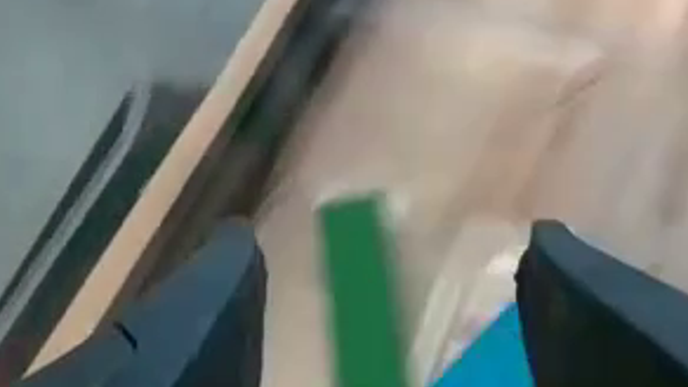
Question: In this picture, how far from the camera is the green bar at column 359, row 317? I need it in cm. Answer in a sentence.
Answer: From where the picture was taken, the green bar at column 359, row 317 is about 25.4 cm away.

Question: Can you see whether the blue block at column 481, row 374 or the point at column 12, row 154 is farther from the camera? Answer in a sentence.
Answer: Measured from the camera, the farther of the blue block at column 481, row 374 and the point at column 12, row 154 is the point at column 12, row 154.

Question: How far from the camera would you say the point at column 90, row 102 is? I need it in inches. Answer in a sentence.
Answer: Relative to the camera, the point at column 90, row 102 sits at a depth of 56.9 in.

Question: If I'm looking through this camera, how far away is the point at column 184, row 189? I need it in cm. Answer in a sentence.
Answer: The camera sees the point at column 184, row 189 at a depth of 28.9 cm.

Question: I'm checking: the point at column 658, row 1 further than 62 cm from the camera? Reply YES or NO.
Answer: NO

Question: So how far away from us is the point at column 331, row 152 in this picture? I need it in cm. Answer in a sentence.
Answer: The depth of the point at column 331, row 152 is 30.7 cm.

